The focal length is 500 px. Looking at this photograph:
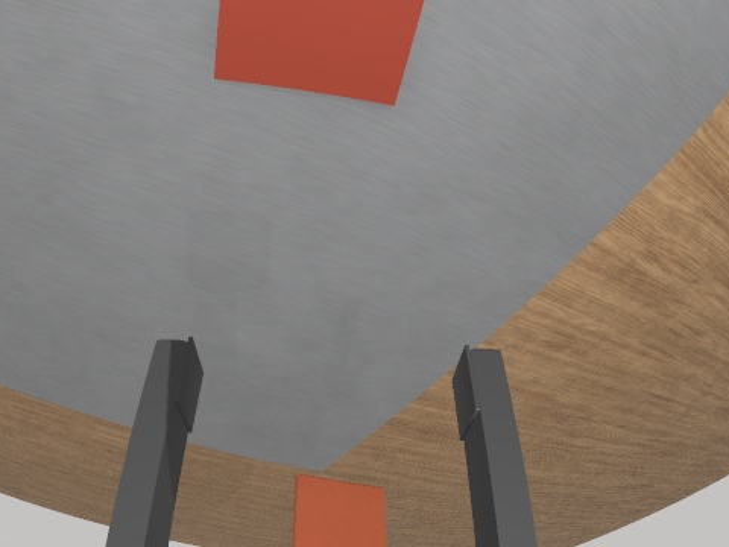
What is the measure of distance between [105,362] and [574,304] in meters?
1.403

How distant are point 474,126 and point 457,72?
0.034 meters

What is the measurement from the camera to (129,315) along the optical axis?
35.6 centimetres

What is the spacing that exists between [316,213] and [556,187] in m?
0.144

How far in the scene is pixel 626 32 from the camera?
0.694ft

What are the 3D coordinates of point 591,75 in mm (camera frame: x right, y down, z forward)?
(119, -102, 230)

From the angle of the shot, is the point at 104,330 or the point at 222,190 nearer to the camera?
the point at 222,190

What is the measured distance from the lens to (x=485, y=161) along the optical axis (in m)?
0.270

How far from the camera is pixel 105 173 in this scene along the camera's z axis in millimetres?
262

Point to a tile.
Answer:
[318, 44]

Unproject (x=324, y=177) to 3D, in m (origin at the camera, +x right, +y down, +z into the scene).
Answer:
(-0.022, -0.053, 0.274)

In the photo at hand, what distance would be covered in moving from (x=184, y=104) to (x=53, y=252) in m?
0.160

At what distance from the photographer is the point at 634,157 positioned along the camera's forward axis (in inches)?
10.53

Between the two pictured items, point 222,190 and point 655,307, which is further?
point 655,307

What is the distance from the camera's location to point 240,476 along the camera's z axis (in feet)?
8.018

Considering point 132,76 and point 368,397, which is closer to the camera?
point 132,76

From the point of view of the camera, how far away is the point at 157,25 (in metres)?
0.203

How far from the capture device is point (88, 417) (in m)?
1.977
